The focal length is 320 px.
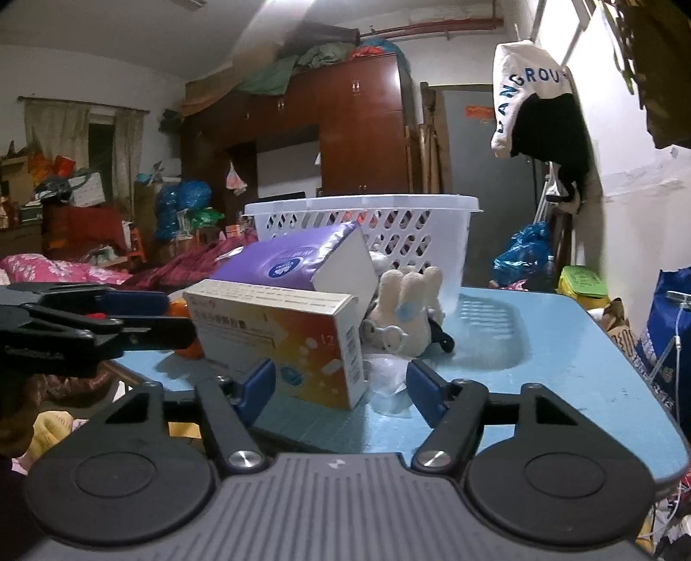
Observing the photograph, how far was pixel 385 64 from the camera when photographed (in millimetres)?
2266

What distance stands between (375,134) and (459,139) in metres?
0.748

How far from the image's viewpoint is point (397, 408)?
7.16 inches

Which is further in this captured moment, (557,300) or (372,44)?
(372,44)

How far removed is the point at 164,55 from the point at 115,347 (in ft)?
14.704

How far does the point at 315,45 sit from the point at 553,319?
10.886 feet

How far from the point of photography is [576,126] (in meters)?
1.000

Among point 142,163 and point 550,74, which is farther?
point 142,163

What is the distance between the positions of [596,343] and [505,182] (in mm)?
2647

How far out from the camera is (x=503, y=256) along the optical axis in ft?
5.180

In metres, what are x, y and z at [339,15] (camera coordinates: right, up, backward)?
(-0.040, 2.893, -2.505)

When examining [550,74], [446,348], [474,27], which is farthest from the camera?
[474,27]

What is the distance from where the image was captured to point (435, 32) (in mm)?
2412

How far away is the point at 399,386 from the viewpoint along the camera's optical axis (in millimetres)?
189

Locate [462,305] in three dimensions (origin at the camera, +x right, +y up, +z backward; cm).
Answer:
(14.7, -2.1, -38.0)

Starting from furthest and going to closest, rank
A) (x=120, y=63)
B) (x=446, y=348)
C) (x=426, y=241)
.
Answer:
1. (x=120, y=63)
2. (x=426, y=241)
3. (x=446, y=348)

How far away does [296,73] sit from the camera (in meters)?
2.584

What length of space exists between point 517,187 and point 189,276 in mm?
2566

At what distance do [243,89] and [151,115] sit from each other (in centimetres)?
148.0

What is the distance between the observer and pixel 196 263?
1473 millimetres

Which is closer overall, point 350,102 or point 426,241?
point 426,241

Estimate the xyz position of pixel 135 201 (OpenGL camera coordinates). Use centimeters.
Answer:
(-251.6, 105.1, -323.0)

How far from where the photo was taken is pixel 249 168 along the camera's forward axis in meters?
3.442
